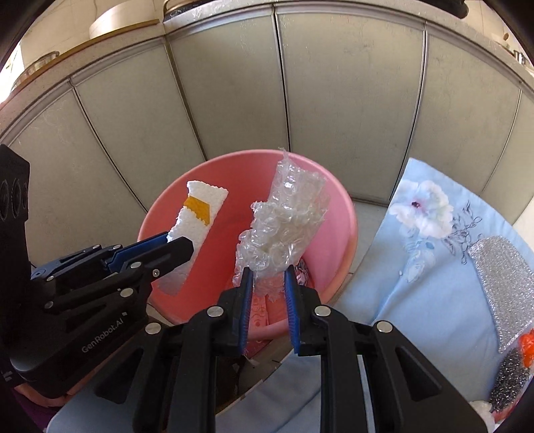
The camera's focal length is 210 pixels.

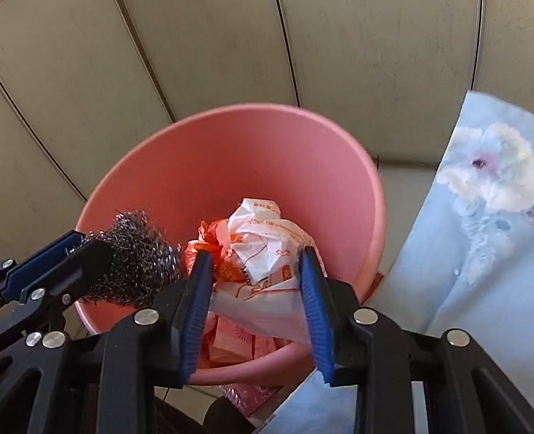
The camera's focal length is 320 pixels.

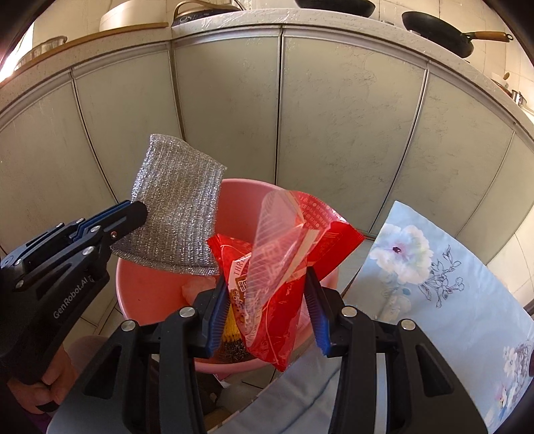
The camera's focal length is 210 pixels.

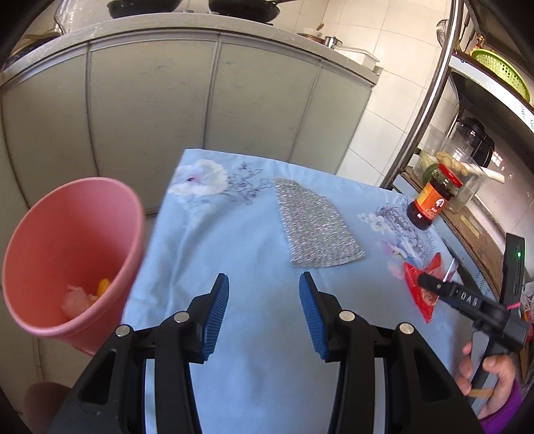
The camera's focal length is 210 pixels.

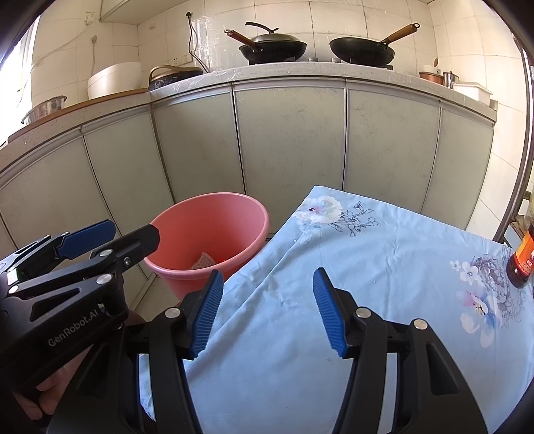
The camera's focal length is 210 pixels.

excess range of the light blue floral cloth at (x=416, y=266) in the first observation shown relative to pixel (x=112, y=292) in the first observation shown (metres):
0.06
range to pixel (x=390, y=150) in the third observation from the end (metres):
0.50
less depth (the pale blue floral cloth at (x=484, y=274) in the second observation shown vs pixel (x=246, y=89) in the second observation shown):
pale blue floral cloth at (x=484, y=274) in the second observation shown
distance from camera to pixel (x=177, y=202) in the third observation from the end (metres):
0.16
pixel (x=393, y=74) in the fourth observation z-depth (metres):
0.63
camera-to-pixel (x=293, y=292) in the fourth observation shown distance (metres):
0.19
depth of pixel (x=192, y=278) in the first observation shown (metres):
0.27
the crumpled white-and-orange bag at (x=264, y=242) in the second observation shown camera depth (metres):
0.12
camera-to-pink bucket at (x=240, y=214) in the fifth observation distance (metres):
0.41
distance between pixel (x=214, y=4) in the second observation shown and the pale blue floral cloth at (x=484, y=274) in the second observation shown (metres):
0.65
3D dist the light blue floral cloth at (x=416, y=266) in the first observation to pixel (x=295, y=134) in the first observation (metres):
0.59
